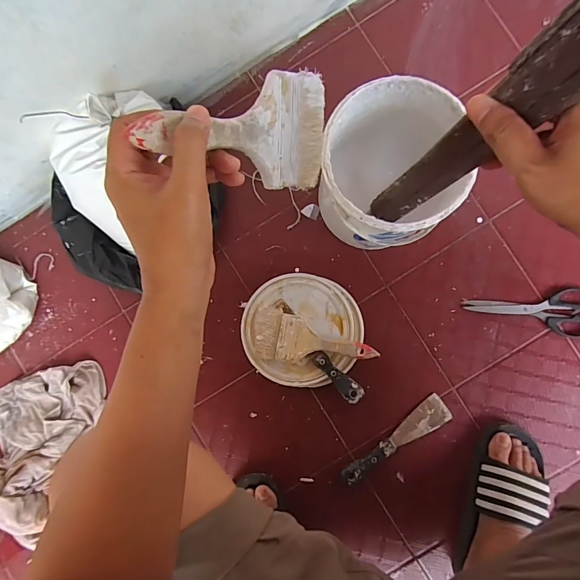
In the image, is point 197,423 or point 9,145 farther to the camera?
point 197,423

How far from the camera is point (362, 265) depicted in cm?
61.7

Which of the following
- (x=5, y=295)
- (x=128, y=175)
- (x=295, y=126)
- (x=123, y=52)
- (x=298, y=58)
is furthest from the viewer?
(x=298, y=58)

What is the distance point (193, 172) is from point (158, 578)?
28.7 centimetres

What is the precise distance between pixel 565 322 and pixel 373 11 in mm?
624

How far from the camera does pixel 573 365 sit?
598mm

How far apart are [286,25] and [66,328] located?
634 millimetres

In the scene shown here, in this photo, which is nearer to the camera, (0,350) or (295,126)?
(295,126)

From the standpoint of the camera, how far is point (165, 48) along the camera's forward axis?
0.51 metres

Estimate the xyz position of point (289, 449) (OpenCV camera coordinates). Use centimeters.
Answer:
(0.0, 26.9, 61.8)

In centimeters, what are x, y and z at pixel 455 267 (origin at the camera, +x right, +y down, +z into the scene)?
(27.7, -3.7, 61.1)

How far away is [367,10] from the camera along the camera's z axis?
0.64 m

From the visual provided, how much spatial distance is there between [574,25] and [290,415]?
0.57 metres

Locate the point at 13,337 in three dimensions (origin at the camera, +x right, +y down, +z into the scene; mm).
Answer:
(-468, 80, 617)

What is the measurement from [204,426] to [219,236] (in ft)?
1.07

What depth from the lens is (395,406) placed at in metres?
0.60

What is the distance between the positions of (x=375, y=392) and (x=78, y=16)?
63.6 cm

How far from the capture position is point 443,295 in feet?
2.00

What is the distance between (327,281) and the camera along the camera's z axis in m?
0.60

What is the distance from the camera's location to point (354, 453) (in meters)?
0.61

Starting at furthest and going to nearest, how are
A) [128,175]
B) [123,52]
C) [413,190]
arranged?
[123,52], [413,190], [128,175]

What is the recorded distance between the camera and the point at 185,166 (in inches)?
9.21

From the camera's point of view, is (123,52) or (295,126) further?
(123,52)
